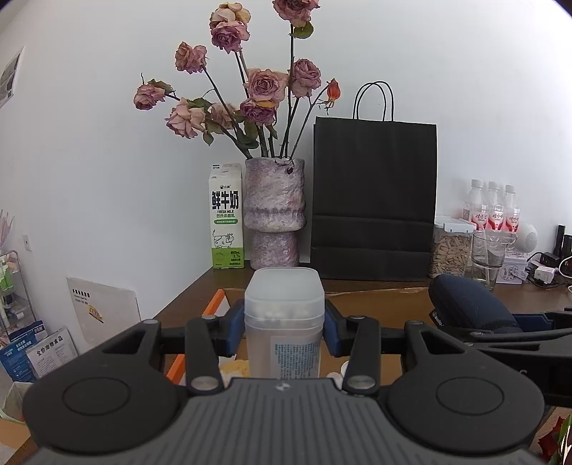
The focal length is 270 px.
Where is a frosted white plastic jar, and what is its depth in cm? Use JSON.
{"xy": [284, 315], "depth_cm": 11.5}
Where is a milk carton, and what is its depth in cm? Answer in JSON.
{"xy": [226, 218], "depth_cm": 57.8}
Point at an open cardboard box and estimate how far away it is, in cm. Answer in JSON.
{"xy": [375, 297], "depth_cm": 31.8}
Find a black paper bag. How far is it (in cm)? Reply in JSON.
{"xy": [374, 200], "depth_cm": 50.8}
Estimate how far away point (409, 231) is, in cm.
50.1
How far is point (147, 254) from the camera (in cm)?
75.1
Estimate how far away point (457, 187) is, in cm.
56.7
